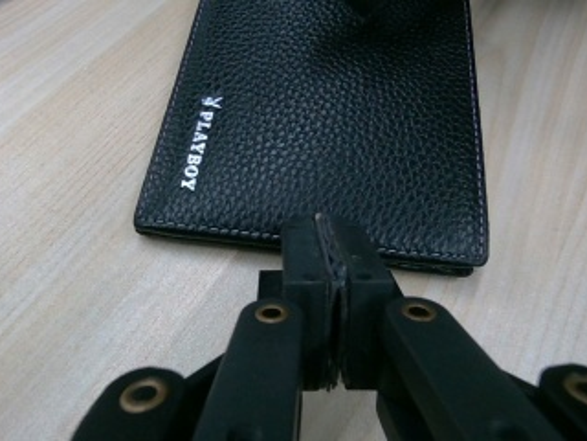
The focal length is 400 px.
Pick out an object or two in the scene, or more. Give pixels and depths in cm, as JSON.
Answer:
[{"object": "wallet", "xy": [331, 118], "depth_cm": 12.6}, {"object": "light wooden desk", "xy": [63, 276], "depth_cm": 11.0}]

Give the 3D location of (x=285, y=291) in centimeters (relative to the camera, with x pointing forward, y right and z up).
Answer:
(7.1, -0.1, -1.3)

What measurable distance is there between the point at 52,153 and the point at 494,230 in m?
0.14

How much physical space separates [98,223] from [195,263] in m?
0.03

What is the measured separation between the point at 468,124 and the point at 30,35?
16.9cm

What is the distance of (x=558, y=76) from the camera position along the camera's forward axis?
0.16 m

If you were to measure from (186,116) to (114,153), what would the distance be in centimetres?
2.8

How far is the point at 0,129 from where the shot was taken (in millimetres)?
132

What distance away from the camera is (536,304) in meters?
0.11

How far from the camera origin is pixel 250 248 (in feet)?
0.38

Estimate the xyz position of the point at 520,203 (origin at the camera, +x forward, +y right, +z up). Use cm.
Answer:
(13.0, 7.4, 0.6)

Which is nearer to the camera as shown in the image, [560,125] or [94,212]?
[94,212]

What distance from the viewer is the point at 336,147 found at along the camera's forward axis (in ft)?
0.40

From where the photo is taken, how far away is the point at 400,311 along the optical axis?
0.219 ft

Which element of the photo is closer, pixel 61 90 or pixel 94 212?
pixel 94 212

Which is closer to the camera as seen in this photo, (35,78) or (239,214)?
(239,214)

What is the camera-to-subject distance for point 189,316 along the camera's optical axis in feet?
0.35

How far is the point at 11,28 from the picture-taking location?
15.7 centimetres
